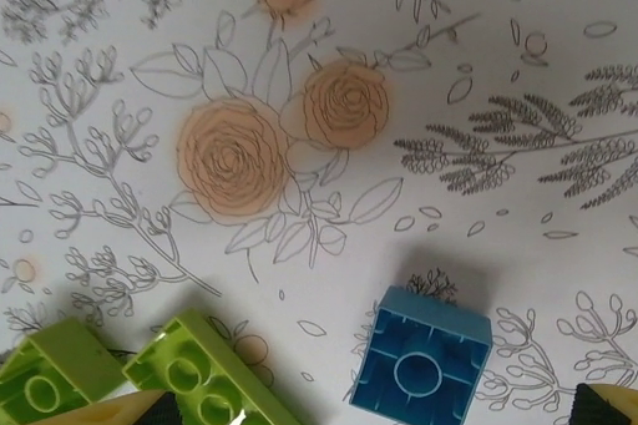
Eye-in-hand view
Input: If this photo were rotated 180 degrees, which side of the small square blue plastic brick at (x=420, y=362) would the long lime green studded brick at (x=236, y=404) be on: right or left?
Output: Right.
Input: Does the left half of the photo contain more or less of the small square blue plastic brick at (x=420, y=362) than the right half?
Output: Less.
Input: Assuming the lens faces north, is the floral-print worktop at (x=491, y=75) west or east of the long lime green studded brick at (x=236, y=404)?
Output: East.
